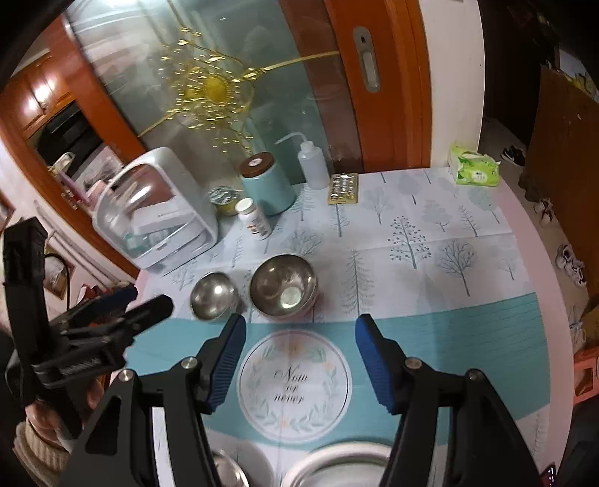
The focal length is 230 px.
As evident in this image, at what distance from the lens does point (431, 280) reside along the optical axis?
1.182 ft

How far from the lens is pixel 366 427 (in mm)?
265

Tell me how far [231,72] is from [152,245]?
1.467 ft

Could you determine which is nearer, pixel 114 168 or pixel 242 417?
pixel 242 417

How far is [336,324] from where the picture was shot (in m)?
0.375

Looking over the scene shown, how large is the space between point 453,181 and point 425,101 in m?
0.212

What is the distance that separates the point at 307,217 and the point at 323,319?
248 mm

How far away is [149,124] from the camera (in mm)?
468

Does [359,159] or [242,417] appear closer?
[242,417]

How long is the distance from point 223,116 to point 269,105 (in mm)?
120

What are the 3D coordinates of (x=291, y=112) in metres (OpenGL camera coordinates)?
(-0.021, 0.357, -0.482)

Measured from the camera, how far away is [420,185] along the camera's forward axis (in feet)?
1.582

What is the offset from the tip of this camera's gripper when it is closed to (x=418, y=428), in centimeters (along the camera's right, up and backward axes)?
(3.3, -1.2, 8.4)

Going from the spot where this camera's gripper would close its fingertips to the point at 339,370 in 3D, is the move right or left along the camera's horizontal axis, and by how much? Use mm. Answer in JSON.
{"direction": "right", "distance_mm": 61}

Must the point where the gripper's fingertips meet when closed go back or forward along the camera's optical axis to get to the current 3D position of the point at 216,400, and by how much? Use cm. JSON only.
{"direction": "back", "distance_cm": 6.3}

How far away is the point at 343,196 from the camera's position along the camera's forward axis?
52.5 cm

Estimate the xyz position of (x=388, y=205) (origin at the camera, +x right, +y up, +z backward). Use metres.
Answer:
(0.198, 0.119, -0.480)

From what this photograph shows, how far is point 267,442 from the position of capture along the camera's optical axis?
287 millimetres

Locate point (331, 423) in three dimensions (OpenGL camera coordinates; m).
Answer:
(0.047, -0.254, -0.284)

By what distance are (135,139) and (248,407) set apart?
2.443 feet

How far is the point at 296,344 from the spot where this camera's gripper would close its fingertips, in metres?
0.269

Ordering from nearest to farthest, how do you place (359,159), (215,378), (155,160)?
(215,378) < (155,160) < (359,159)

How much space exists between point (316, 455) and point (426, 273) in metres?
0.357

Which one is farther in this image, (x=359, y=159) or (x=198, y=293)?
(x=359, y=159)

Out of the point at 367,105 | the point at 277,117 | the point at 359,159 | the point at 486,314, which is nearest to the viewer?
the point at 486,314

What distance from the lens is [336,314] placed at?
0.384m

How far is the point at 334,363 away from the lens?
1.109ft
